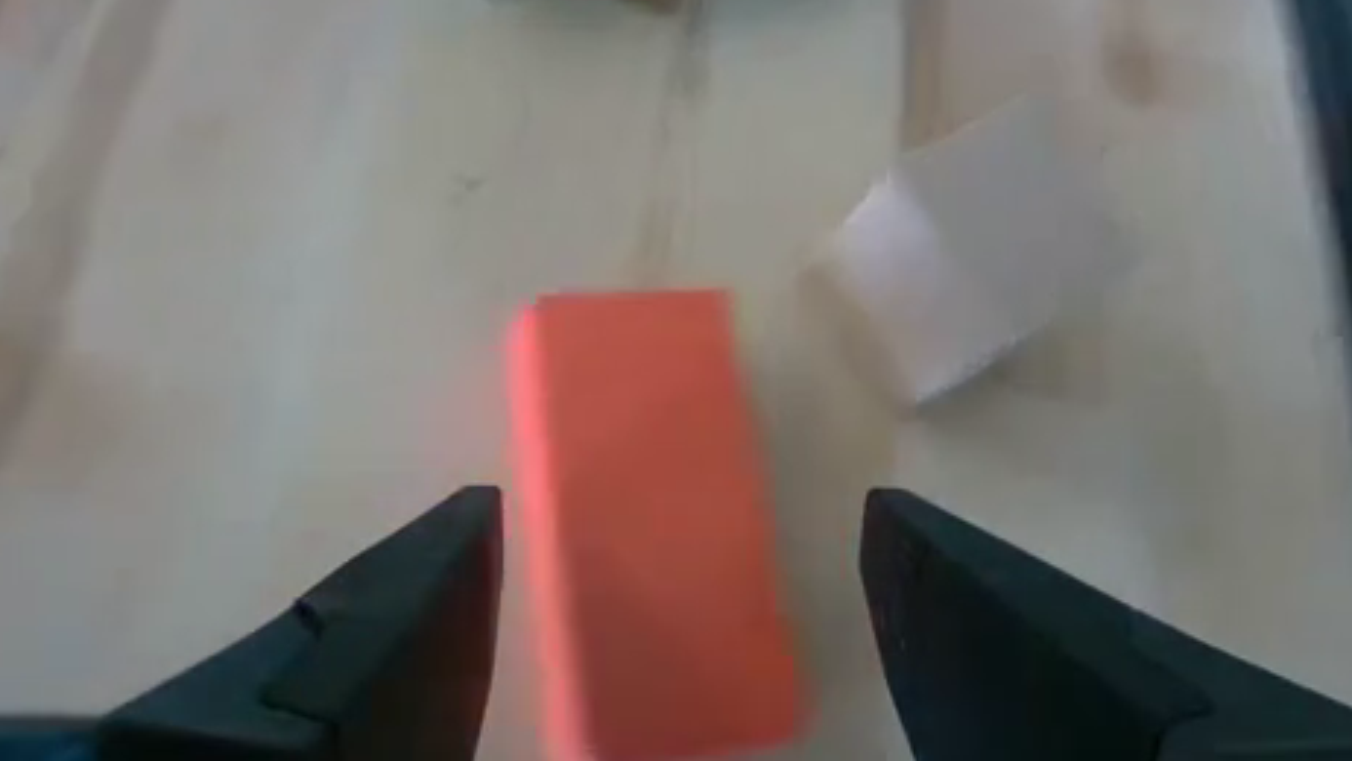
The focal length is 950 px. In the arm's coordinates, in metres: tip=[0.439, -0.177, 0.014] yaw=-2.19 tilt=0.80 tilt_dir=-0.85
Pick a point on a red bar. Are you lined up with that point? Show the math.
Red bar: at (651, 531)
Going straight down, the gripper lands at: (675, 557)
Error right in the image ~ -0.003 m
Error up in the image ~ 0.003 m
Image right, in the arm's axes = (cos(yaw), sin(yaw)) = (cos(-2.19), sin(-2.19)) = (-0.580, -0.814)
Image up, in the arm's axes = (-sin(yaw), cos(yaw)) = (0.814, -0.580)
Move = error right * image right + error up * image up = -0.003 * (-0.580, -0.814) + 0.003 * (0.814, -0.580) = (0.004, 0.001) m
Goal = tip + move = (0.439, -0.177) + (0.004, 0.001) = (0.443, -0.176) m
Distance to move = sqrt(0.004**2 + 0.001**2) = 0.004 m
Lined up (within 0.02 m)? 0.004 < 0.02, so yes
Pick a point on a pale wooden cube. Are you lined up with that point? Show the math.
Pale wooden cube: at (967, 282)
Going straight down, the gripper lands at: (675, 557)
Error right in the image ~ 0.044 m
Error up in the image ~ 0.041 m
Image right, in the arm's axes = (cos(yaw), sin(yaw)) = (cos(-2.19), sin(-2.19)) = (-0.580, -0.814)
Image up, in the arm's axes = (-sin(yaw), cos(yaw)) = (0.814, -0.580)
Move = error right * image right + error up * image up = 0.044 * (-0.580, -0.814) + 0.041 * (0.814, -0.580) = (0.008, -0.060) m
Goal = tip + move = (0.439, -0.177) + (0.008, -0.060) = (0.447, -0.237) m
Distance to move = sqrt(0.008**2 + (-0.060)**2) = 0.061 m
Lined up (within 0.02 m)? 0.061 >= 0.02, so no
